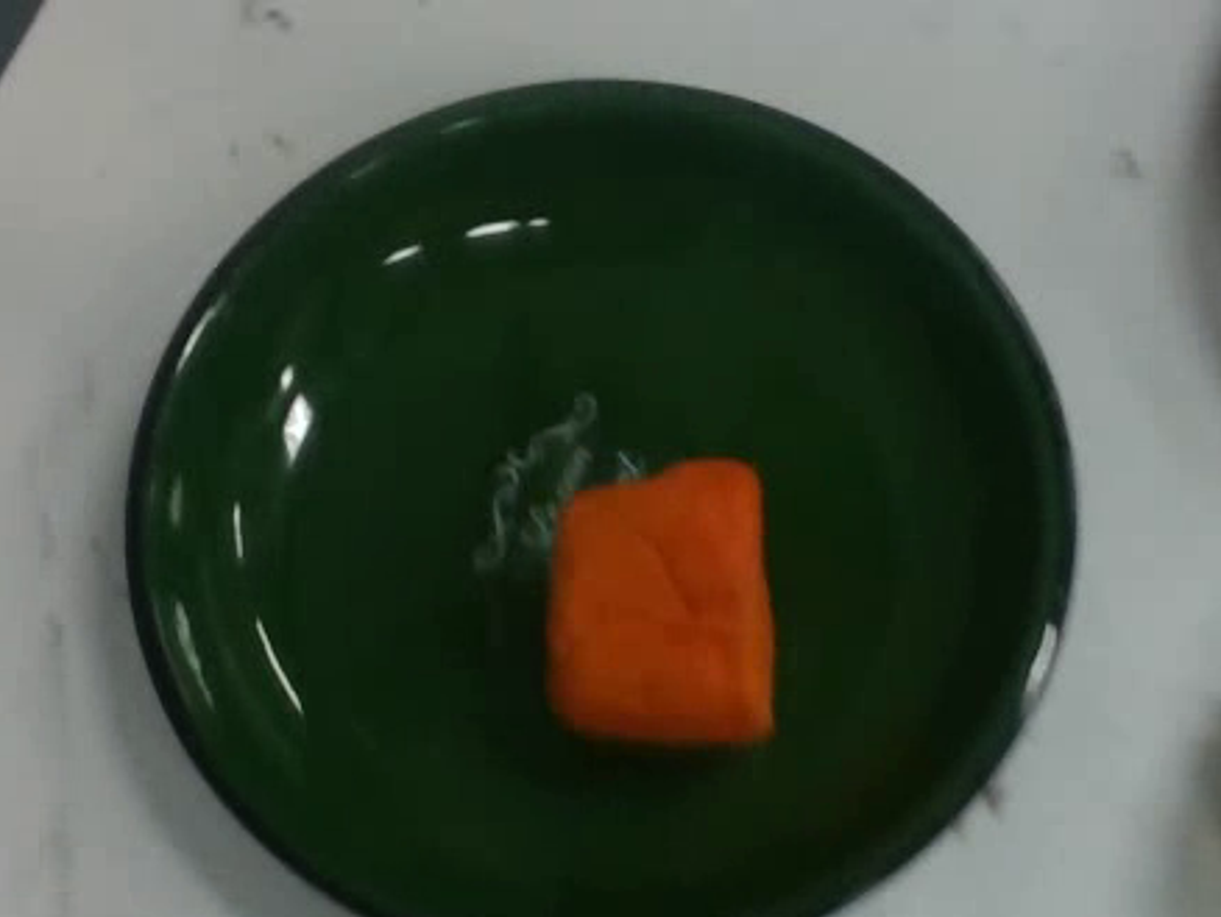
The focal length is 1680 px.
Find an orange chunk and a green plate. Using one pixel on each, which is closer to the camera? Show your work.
Orange chunk: pixel (659, 572), depth ~ 36.5 cm
Green plate: pixel (681, 257), depth ~ 44.0 cm
Comparison: 36.5 < 44.0
Answer: orange chunk
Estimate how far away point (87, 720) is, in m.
0.42
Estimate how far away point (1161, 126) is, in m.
0.45
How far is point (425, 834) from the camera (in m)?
0.40
